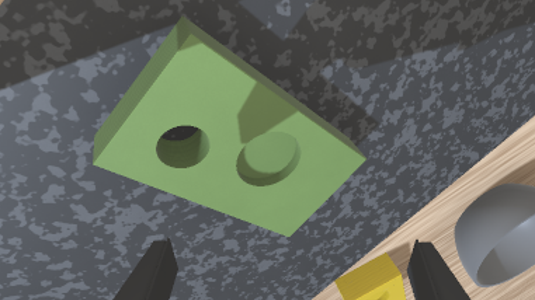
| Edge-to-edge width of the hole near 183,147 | 2.4 centimetres |
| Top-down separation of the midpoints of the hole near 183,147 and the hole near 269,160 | 4.5 centimetres |
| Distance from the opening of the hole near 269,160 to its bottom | 0.7 centimetres |
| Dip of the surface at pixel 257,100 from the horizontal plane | 0° |
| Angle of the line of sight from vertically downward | 41° |
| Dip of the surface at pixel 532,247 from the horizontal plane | 81° |
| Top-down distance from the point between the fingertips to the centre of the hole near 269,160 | 1.6 centimetres |
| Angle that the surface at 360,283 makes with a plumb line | 0° |
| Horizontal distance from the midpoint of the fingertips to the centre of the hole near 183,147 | 3.0 centimetres |
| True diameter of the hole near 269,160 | 3.6 centimetres |
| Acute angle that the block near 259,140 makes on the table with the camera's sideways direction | 42° |
